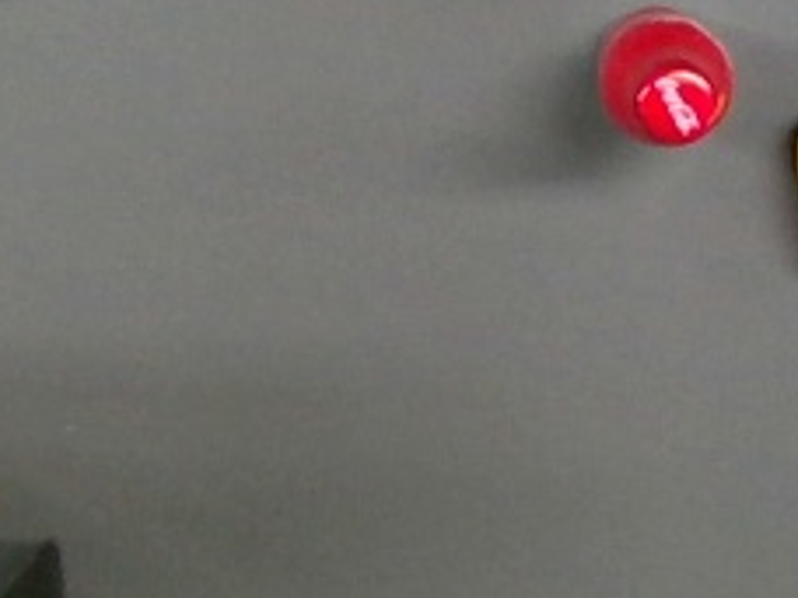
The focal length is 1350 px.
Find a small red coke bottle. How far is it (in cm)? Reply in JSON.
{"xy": [666, 75], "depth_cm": 45.7}
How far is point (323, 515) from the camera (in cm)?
66.5
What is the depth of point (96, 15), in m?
0.643
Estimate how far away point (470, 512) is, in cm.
66.2
